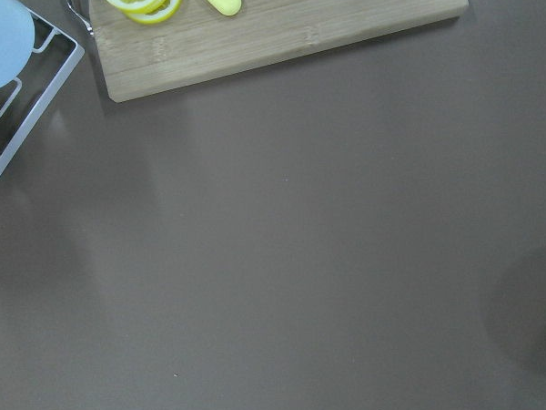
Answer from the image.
* **the surface at (513, 134) depth estimate (cm):** 38.5
* **viewer distance to the surface at (123, 66) (cm):** 37.0
* **viewer distance to the surface at (358, 376) (cm):** 37.3
* **measured depth of the surface at (510, 408) (cm):** 37.2
* **camera range to the surface at (263, 21) (cm):** 37.4
* **measured depth of the surface at (536, 210) (cm):** 38.2
* **viewer distance to the surface at (380, 169) (cm):** 38.3
